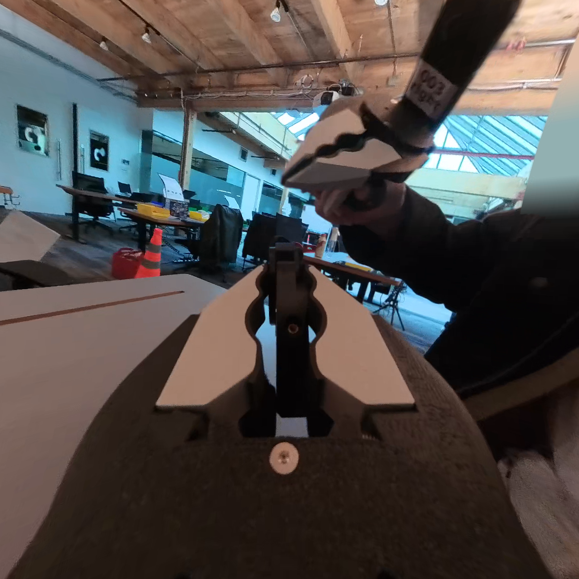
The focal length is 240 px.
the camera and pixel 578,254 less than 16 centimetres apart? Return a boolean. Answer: False
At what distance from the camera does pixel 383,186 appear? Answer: 21.4 centimetres
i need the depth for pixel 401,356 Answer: 7.7 centimetres
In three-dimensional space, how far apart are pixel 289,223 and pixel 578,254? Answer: 225.3 centimetres
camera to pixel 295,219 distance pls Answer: 247.9 centimetres
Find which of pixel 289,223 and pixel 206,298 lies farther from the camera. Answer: Pixel 289,223
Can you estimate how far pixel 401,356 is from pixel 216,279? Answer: 349.0 centimetres
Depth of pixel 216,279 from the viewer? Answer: 340.0 centimetres
